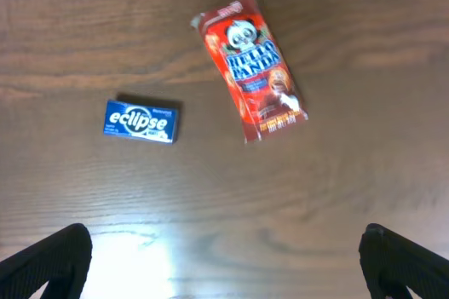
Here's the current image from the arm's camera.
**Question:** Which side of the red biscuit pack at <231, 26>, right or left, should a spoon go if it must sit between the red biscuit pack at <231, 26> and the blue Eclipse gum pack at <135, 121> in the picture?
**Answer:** left

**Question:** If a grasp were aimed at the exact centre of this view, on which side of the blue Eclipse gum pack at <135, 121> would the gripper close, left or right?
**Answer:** right

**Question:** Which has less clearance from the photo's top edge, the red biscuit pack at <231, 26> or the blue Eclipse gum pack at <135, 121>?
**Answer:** the red biscuit pack

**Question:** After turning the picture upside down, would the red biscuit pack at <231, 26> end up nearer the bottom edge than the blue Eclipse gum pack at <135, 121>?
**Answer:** yes

